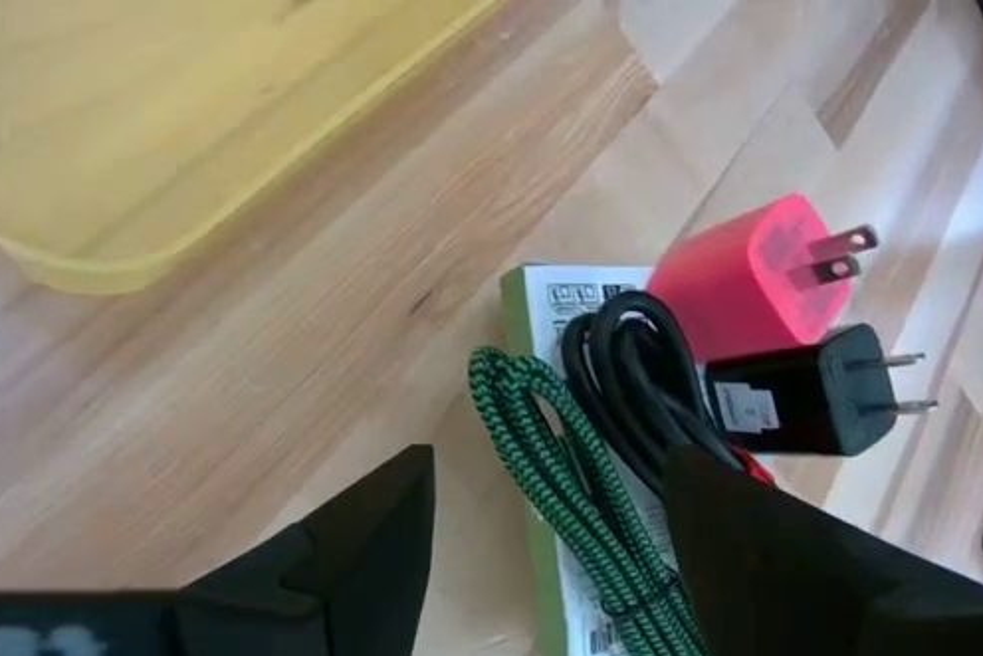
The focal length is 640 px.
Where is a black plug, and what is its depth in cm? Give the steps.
Location: (799, 399)
Edge pixels: (808, 347), (837, 454)
Span in the image = √((837 - 808)² + (454 - 347)²) = 111 px
Actual span ≈ 3.0 cm
Distance from the camera = focal length · actual span / span in the image = 640 · 3.0 / 111 = 17.3 cm
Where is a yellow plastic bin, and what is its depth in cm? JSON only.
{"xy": [94, 119], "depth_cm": 14.9}
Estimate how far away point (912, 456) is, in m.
0.32
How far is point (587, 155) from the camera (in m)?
0.23
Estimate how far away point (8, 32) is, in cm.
14.2
